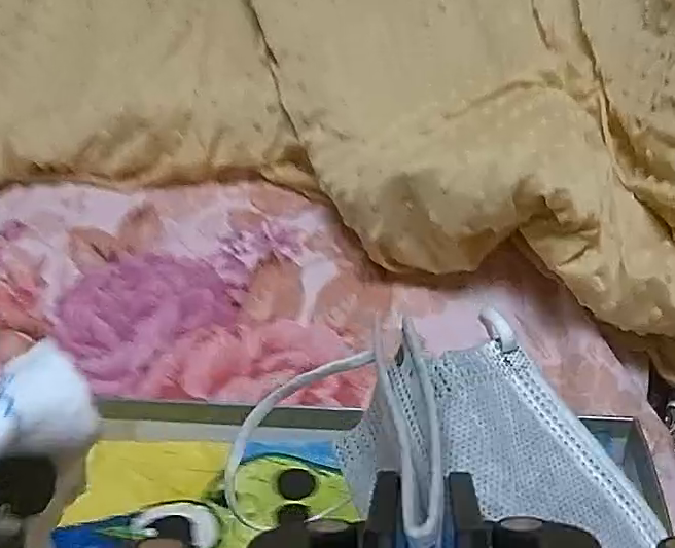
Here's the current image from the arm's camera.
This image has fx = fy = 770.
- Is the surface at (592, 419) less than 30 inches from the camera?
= yes
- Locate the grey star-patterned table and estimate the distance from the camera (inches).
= no grey star-patterned table in this image
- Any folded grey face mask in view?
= yes
